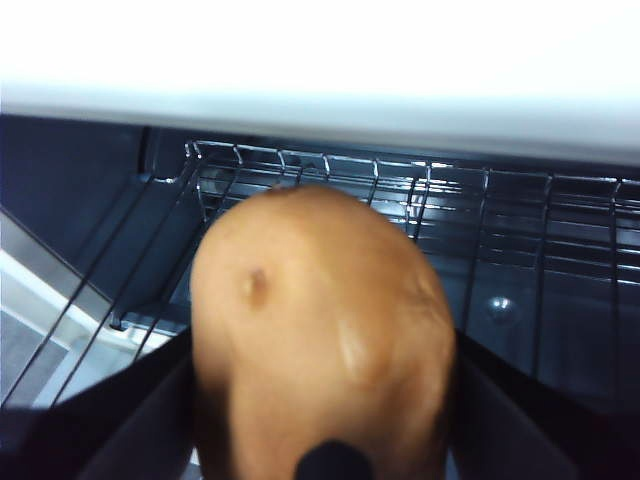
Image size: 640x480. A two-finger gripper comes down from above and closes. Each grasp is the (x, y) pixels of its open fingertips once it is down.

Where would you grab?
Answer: [[507, 302], [567, 312]]

